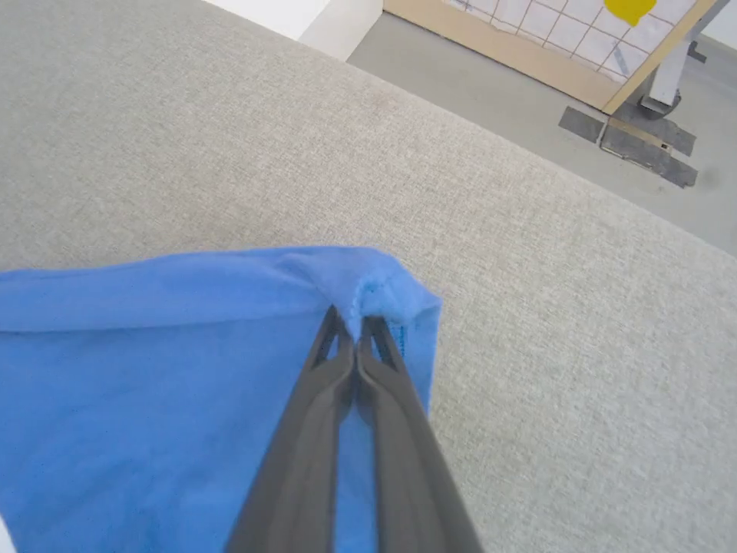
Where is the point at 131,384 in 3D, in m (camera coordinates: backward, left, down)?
(-0.175, 0.115, 0.053)

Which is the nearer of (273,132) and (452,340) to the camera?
(452,340)

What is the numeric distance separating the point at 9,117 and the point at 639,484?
44.8 centimetres

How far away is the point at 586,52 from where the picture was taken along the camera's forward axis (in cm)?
63.2

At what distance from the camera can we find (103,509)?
16.1 centimetres

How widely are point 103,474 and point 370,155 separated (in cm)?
22.9

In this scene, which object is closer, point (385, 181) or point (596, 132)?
point (385, 181)

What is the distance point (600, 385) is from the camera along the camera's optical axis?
8.45 inches

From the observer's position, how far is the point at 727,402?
21.9 cm

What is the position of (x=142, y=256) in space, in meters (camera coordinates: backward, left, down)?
(-0.215, 0.134, -0.012)

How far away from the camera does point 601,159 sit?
2.222 feet

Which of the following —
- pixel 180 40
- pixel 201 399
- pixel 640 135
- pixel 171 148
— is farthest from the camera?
pixel 640 135

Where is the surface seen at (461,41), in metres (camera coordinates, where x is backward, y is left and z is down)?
(-0.723, -0.176, -0.446)

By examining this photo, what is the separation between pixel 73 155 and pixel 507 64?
2.406 ft

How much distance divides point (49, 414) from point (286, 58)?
0.27 m

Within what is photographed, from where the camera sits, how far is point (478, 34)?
69.5 centimetres

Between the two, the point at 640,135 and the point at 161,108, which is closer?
the point at 161,108

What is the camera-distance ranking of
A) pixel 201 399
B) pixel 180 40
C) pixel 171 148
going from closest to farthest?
pixel 201 399 < pixel 171 148 < pixel 180 40

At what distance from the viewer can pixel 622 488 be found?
0.654 ft

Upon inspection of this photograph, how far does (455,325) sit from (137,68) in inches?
11.17

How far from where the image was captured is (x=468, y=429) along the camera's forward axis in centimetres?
20.1

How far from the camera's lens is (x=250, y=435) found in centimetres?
16.7

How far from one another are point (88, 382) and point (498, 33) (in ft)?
2.58
